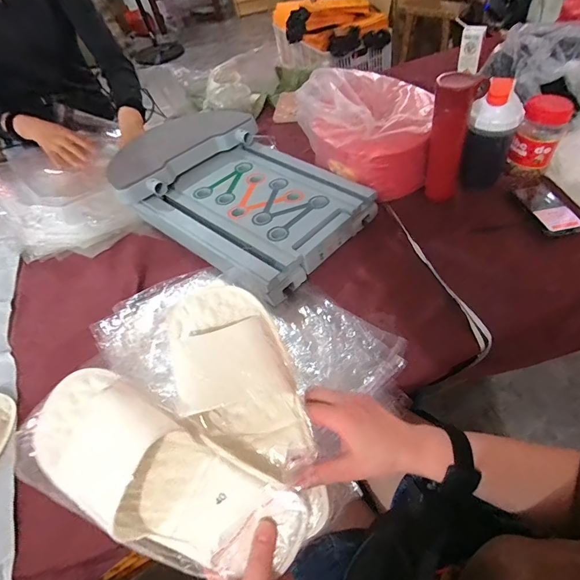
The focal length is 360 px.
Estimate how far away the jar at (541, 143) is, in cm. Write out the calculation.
Endpoints: (560, 95), (521, 181)
Physical size ≈ 19.5 cm
Apparent size = √((560 − 521)² + (181 − 95)²) = 94 px
Distance from the camera = focal length × physical size / apparent size = 360 × 19.5 / 94 = 74.7 cm
